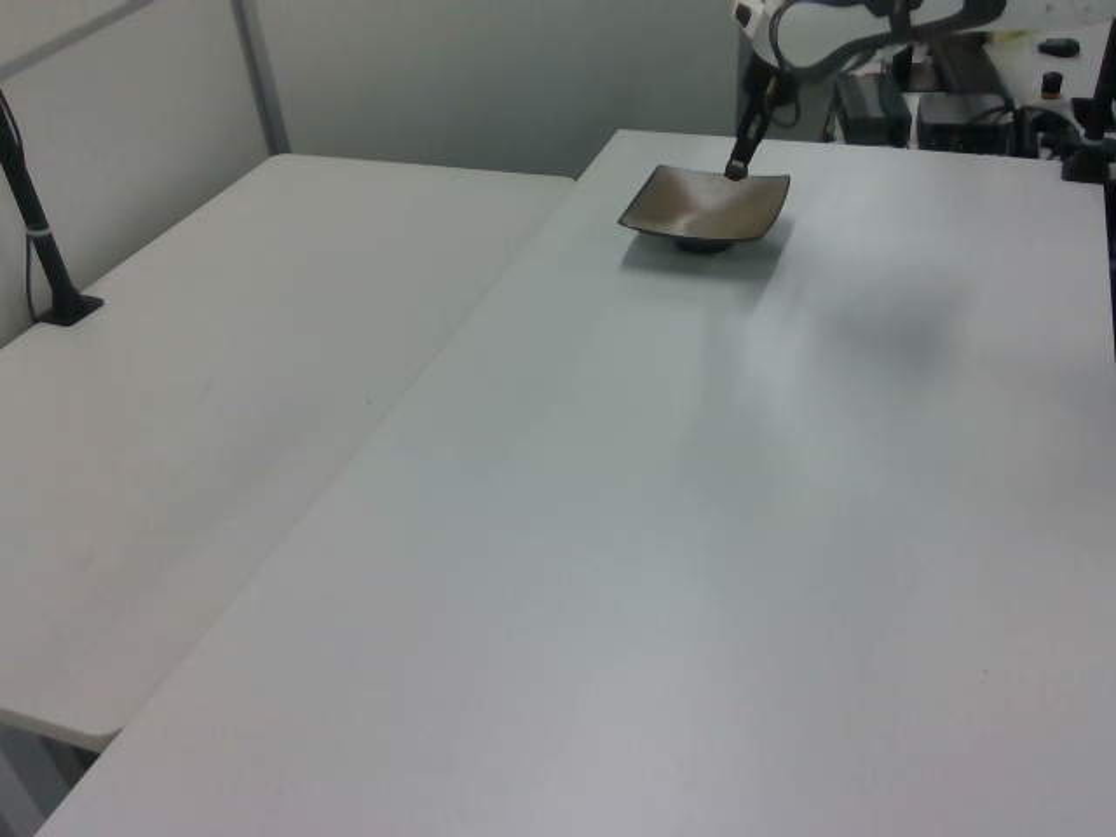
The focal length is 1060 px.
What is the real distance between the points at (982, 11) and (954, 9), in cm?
2.6
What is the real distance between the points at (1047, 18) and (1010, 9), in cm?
3.6
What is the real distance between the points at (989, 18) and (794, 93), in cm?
33.4
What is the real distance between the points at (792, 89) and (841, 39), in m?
0.210
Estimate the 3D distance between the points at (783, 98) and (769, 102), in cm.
1.8
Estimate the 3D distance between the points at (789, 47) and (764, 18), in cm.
14.6
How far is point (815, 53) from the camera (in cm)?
114.0
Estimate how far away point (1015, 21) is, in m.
1.026
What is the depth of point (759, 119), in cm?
135.7
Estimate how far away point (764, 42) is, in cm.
128.9
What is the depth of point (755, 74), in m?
1.326
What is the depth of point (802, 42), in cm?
114.2
